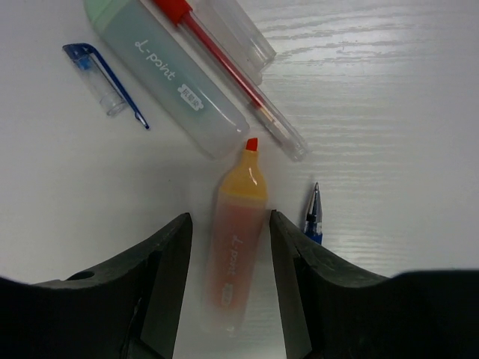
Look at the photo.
how much do we shift the wrist sideways to center the fingers on the red cap near [174, 11]
[centimeters] Digits only. Positive means right.
-2.4
Tool tip moves 3 cm along its heading. Still short of the red cap near [174, 11] afterwards? Return a boolean.
True
